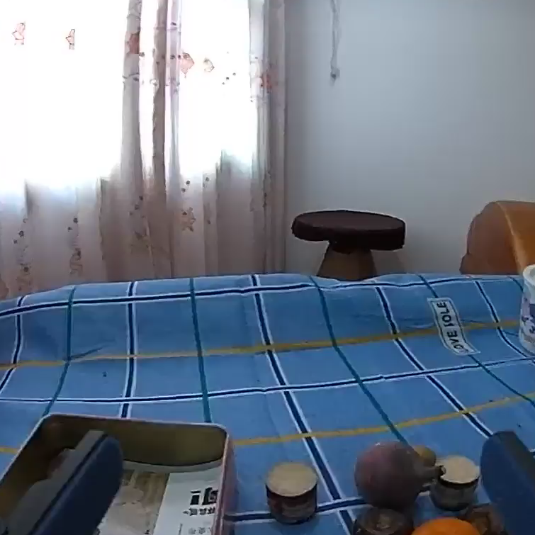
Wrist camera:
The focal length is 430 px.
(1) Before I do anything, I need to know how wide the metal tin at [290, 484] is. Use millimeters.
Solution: about 32 mm
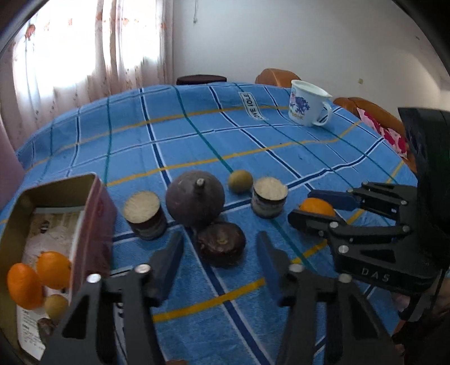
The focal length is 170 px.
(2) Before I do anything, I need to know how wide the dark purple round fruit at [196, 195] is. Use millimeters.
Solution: about 48 mm
